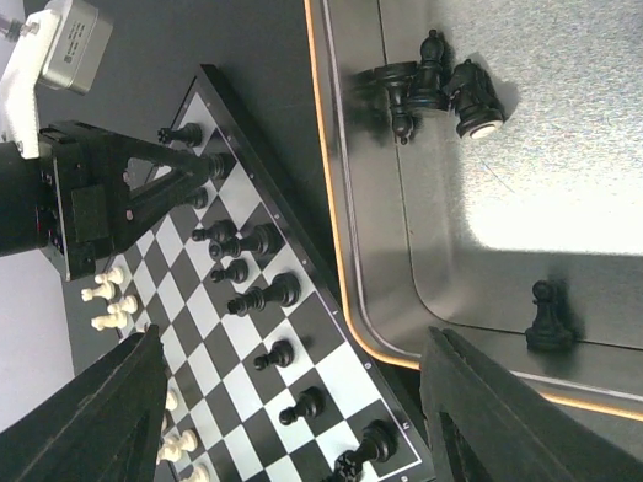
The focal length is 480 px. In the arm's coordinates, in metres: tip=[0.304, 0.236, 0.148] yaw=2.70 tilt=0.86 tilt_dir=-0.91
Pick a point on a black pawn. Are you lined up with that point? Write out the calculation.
Black pawn: pixel (310, 405)
Going straight down, the gripper lands at: (541, 246)
Error right in the picture ≈ -0.109 m
Error up in the picture ≈ -0.105 m
Picture right, in the arm's axes = (cos(yaw), sin(yaw)) = (cos(2.70), sin(2.70)) = (-0.904, 0.427)
Picture up, in the arm's axes = (-sin(yaw), cos(yaw)) = (-0.427, -0.904)
Move = error right × picture right + error up × picture up = -0.109 × (-0.904, 0.427) + (-0.105) × (-0.427, -0.904) = (0.143, 0.048) m
Goal = tip + move = (0.304, 0.236) + (0.143, 0.048) = (0.447, 0.284) m
Length of the move = √(0.143² + 0.048²) = 0.151 m
Lined up (within 0.02 m)? 0.151 ≥ 0.02, so no
